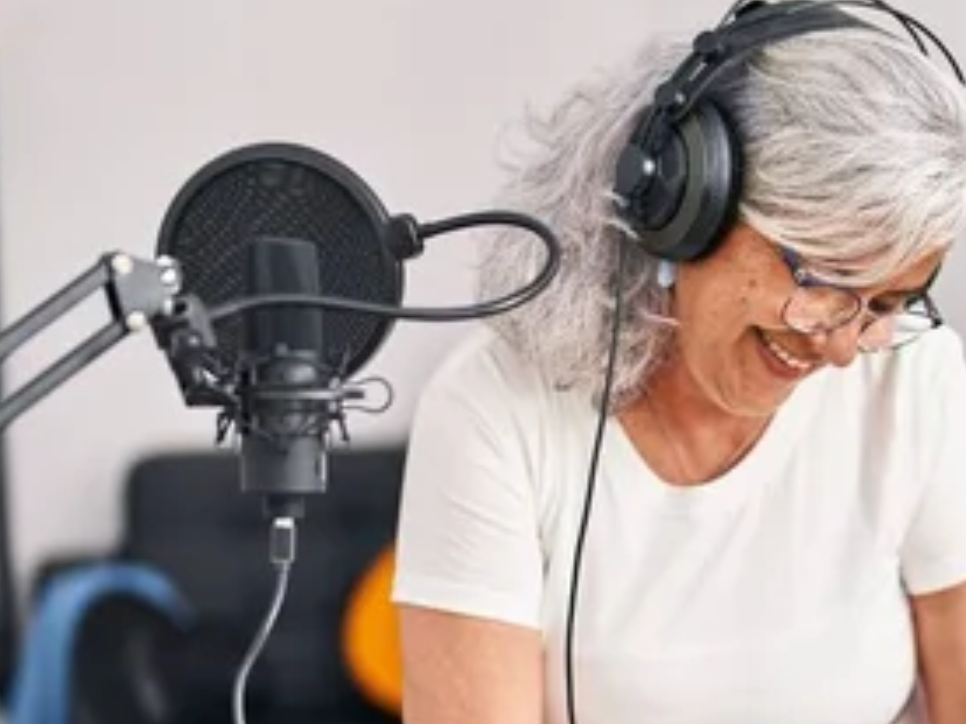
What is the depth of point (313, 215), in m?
1.300
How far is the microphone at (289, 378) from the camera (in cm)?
119.9
